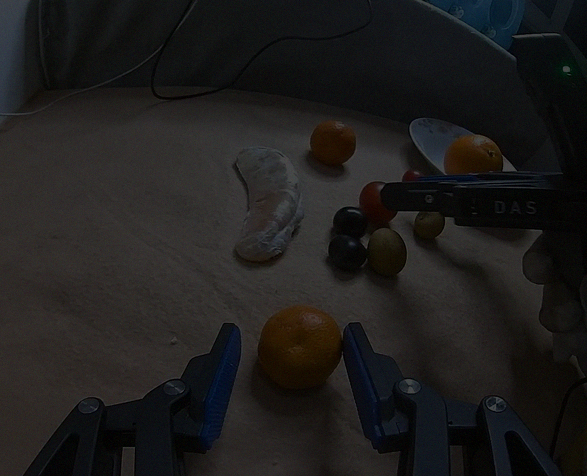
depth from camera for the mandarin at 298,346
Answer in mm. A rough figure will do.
107 mm.
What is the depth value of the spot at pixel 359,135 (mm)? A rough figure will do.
321 mm.
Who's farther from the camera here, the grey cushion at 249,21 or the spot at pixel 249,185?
The grey cushion at 249,21.
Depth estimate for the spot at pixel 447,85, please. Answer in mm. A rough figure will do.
346 mm.
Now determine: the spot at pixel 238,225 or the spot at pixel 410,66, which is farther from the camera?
The spot at pixel 410,66.
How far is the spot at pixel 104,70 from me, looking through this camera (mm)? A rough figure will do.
283 mm.
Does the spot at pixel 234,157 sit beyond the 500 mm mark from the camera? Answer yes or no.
No.
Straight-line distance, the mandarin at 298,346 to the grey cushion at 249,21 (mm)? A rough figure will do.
345 mm.
